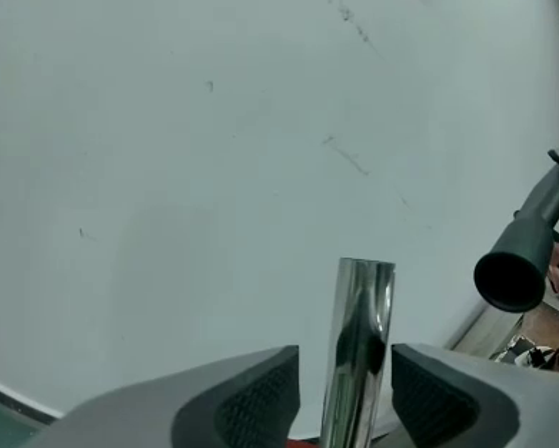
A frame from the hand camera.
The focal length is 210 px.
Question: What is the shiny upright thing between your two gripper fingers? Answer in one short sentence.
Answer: It is a smooth, reflective metal tube or rod.

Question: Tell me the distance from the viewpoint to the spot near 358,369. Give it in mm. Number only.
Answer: 79

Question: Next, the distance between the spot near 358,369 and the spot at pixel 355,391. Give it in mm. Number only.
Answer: 12

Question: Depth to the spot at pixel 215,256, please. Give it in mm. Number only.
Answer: 308

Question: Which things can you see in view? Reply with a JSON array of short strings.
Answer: ["gripper fingers", "shiny metal tube", "scuffed pale surface", "dark tubular object with a round open end"]

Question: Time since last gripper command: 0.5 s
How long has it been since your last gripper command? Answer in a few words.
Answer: 0.5 s

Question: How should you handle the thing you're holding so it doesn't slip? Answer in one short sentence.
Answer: Keep a firm, even grip with both textured finger pads, because its polished surface could slide.

